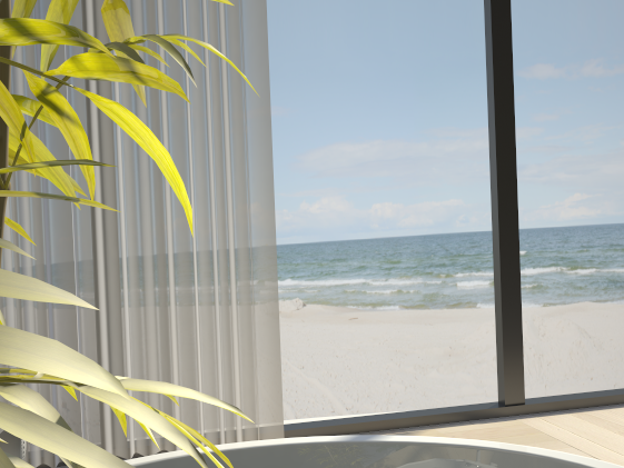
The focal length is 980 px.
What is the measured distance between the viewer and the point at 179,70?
9.63 feet

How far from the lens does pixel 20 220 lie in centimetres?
283

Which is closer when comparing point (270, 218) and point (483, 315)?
point (270, 218)

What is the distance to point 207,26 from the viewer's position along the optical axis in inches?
118

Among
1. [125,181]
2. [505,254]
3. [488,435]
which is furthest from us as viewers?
[505,254]

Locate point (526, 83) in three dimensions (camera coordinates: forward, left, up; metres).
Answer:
(13.78, -3.04, 2.13)

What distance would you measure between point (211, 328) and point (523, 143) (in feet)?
37.5

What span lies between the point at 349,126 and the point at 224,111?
10.8 m

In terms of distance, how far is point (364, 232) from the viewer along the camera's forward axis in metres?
13.8

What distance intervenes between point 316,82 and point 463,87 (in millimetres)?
2078

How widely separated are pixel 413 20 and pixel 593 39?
2567mm

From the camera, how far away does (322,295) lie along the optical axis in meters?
13.7

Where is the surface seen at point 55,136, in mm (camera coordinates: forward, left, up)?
(2888, 744, 285)

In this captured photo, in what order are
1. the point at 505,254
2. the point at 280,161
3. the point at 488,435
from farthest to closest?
the point at 280,161 > the point at 505,254 > the point at 488,435

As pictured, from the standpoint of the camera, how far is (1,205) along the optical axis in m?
0.58

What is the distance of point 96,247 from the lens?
9.48 ft

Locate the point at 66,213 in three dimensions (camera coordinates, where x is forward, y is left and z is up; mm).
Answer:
(2875, 708, 58)

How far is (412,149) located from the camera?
13.8 meters

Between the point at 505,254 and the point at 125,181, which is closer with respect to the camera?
the point at 125,181

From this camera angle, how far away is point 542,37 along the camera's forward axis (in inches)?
541

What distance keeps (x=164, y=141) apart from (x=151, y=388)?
2.44 meters

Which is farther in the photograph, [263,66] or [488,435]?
[263,66]

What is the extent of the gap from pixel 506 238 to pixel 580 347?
438 inches
